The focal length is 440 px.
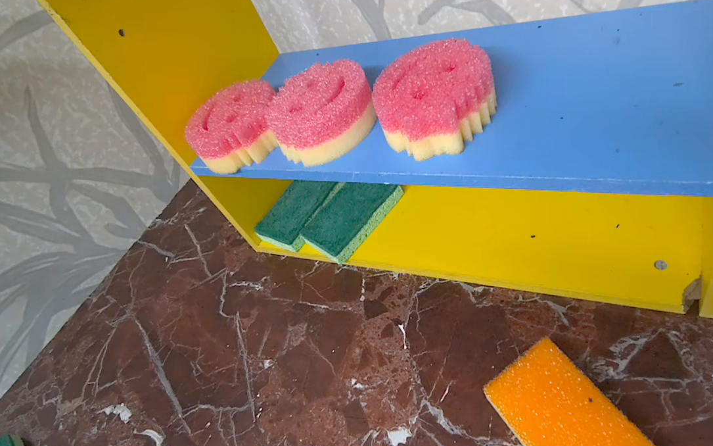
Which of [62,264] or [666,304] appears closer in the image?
[666,304]

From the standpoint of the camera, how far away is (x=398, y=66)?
0.391 m

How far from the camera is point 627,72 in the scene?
13.02 inches

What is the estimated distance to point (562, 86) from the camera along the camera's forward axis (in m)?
0.350

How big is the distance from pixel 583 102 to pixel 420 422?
11.07 inches

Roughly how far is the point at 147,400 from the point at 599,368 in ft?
1.570

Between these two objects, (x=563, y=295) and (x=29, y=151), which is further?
(x=29, y=151)

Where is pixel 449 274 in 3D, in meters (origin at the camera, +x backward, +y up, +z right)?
(-0.451, -0.051, 0.097)

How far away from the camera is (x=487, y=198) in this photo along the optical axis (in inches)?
19.13

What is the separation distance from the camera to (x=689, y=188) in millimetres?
254

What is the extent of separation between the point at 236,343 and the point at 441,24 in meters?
0.435

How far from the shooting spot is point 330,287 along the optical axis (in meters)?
0.518

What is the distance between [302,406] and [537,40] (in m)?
0.395

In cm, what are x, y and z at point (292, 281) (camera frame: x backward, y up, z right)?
(-54.9, -6.8, -7.5)

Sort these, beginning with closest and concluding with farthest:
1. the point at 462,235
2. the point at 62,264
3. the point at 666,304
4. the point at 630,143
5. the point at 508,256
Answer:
the point at 630,143
the point at 666,304
the point at 508,256
the point at 462,235
the point at 62,264

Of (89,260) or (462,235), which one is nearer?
(462,235)

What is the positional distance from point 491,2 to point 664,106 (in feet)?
0.864

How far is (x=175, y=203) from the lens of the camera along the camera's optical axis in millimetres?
774

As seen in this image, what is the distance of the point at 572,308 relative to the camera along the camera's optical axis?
383 millimetres

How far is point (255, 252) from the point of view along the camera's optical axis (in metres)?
0.611

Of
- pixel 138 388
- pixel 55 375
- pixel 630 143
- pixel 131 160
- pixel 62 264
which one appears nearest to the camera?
pixel 630 143

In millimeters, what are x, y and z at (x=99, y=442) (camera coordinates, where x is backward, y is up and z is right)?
(-517, -229, -282)

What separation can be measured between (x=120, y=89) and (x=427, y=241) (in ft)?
1.085
